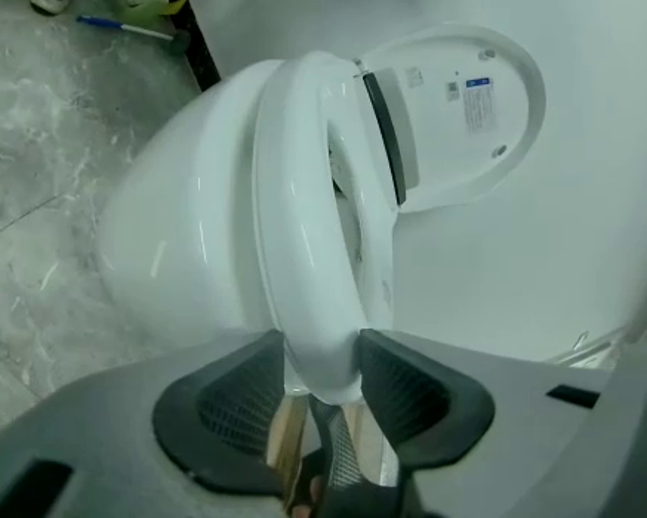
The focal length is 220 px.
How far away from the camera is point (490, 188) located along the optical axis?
0.505m

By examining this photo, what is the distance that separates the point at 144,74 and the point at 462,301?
1.388 metres

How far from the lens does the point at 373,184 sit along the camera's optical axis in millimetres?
424

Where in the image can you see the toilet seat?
(299,231)

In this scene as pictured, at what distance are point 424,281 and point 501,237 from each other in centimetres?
34.9

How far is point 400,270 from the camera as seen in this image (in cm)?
87.9

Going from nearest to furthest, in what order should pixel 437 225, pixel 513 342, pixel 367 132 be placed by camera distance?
pixel 367 132 → pixel 437 225 → pixel 513 342

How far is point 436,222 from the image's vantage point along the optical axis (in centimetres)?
72.9

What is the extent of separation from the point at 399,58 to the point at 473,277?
0.844 m

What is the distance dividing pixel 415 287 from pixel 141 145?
1.034 meters

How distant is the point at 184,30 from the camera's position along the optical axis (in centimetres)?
40.5

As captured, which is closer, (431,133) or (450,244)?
(431,133)

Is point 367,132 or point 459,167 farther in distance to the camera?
point 459,167

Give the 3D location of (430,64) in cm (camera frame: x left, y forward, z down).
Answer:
(-24.9, 36.5, -43.3)

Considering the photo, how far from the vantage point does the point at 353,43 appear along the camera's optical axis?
0.426 metres

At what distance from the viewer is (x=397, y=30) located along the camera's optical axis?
1.246ft

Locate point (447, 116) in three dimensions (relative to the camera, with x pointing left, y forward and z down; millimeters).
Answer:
(-312, 442, -343)

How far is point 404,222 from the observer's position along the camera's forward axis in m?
0.747
